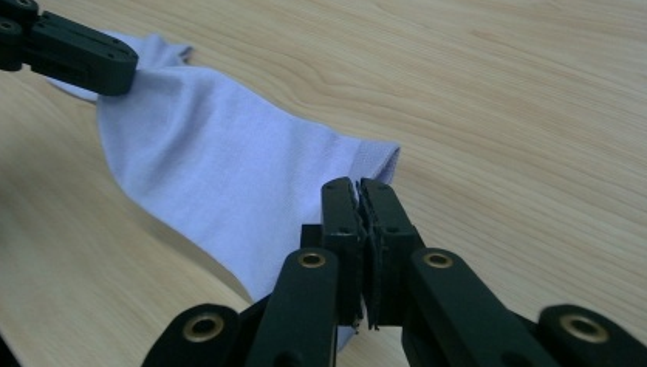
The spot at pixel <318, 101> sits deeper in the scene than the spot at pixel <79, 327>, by 6.9 cm.
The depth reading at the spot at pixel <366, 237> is 8.6 cm.
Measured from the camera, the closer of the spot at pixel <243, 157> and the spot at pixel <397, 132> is the spot at pixel <243, 157>.
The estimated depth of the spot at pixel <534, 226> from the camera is 17.8 cm.
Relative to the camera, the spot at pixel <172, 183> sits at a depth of 19.2 cm.
